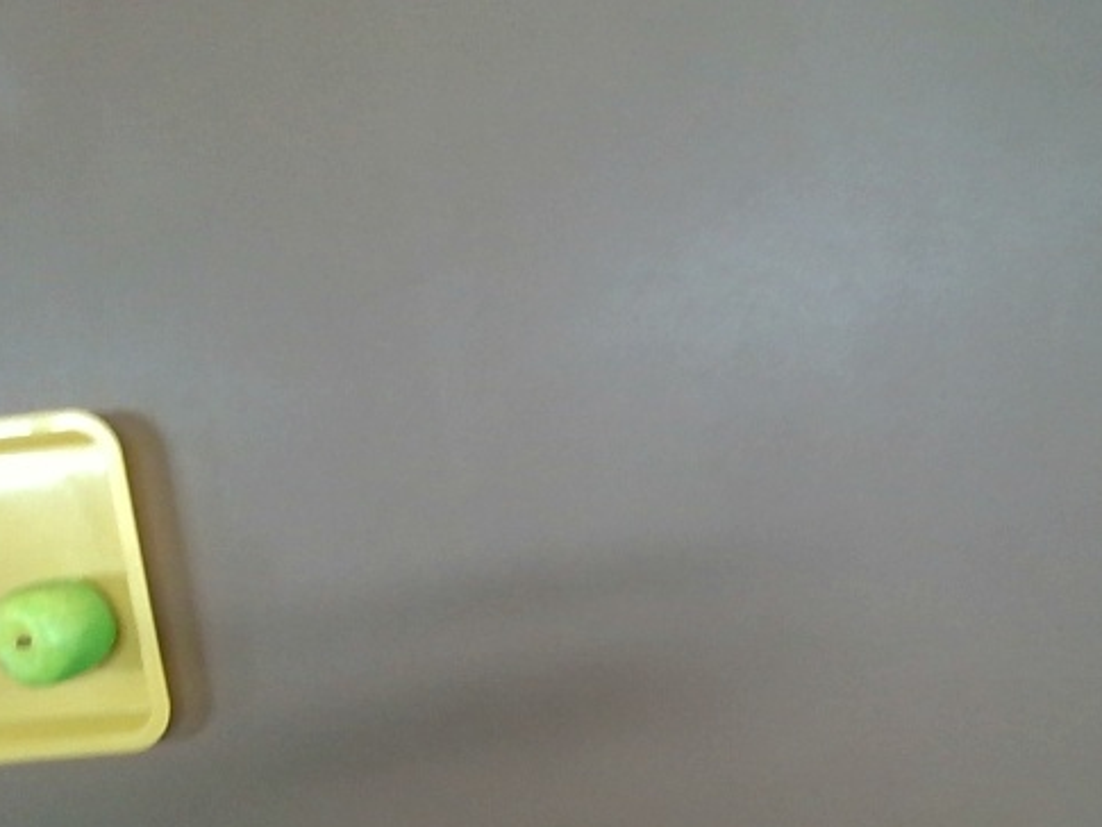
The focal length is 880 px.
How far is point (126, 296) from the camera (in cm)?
65.1
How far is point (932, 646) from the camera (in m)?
0.65
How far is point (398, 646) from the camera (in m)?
0.68
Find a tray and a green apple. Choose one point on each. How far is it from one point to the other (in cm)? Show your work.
Tray: pixel (3, 503), depth ~ 68.0 cm
Green apple: pixel (48, 632), depth ~ 62.6 cm
Difference in the image plane ~ 11.9 cm
Depth difference = 68.0 - 62.6 = 5.4 cm
Total distance = sqrt(difference in the image plane**2 + depth difference**2) = sqrt(11.9**2 + 5.4**2) = 13.1 cm
